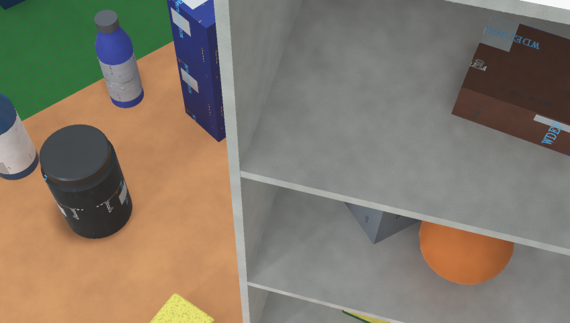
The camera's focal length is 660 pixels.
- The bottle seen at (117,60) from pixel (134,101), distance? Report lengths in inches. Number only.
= 3.6
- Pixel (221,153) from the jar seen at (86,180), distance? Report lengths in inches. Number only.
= 9.2
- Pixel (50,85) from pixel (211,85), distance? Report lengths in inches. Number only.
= 45.4
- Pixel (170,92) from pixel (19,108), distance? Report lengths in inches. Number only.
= 38.4
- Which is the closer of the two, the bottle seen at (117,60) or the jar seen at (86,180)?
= jar
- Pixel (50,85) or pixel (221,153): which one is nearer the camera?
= pixel (221,153)
